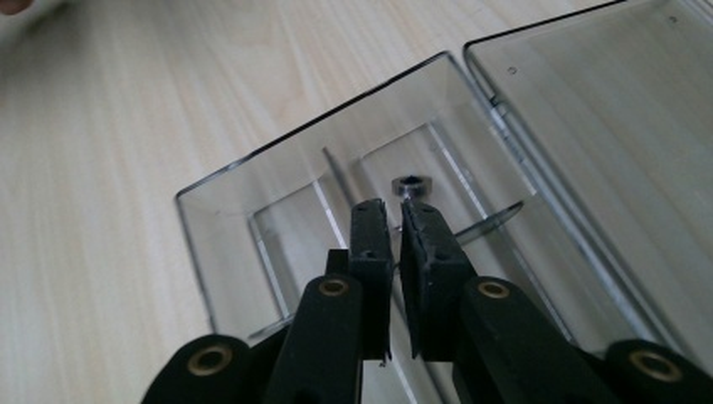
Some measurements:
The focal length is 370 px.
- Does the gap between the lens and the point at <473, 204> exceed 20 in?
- No.
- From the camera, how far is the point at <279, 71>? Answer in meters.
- 0.210 m.
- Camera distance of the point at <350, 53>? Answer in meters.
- 0.203 m.
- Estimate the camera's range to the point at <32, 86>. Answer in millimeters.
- 252 mm.
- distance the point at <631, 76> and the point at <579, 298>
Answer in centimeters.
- 10.5 cm.
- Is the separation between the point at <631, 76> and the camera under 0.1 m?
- No.
